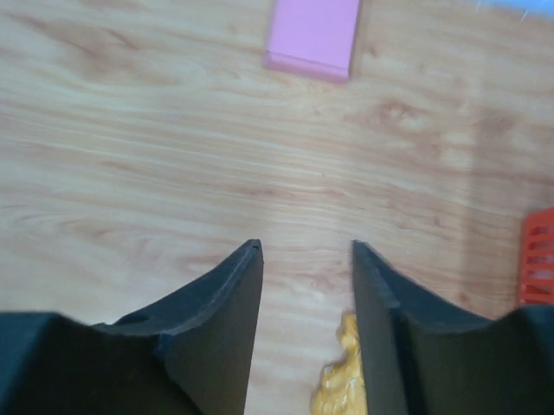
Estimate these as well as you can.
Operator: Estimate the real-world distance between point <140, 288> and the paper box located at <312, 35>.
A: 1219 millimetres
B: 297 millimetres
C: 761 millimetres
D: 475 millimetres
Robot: B
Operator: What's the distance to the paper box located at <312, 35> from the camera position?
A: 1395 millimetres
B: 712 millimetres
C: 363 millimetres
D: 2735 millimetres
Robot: C
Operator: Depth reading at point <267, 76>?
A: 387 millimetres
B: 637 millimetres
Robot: A
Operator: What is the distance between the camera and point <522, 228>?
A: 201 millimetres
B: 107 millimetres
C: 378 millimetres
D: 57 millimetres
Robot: C
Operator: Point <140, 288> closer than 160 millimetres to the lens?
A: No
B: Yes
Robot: A
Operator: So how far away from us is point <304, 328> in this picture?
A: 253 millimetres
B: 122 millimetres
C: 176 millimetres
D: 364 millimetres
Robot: D
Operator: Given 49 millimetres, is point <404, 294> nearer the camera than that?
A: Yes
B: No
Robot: B
